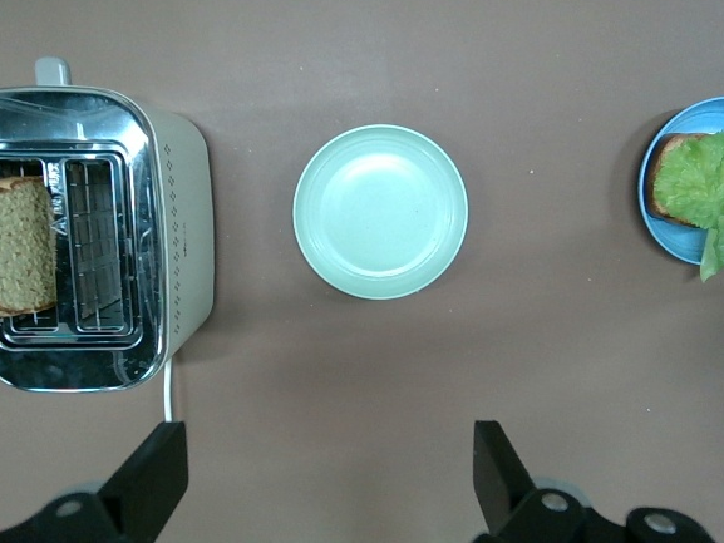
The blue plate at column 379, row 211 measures 198 millimetres across.
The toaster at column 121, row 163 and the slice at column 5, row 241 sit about 100 millimetres from each other.
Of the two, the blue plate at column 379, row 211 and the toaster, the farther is the blue plate.
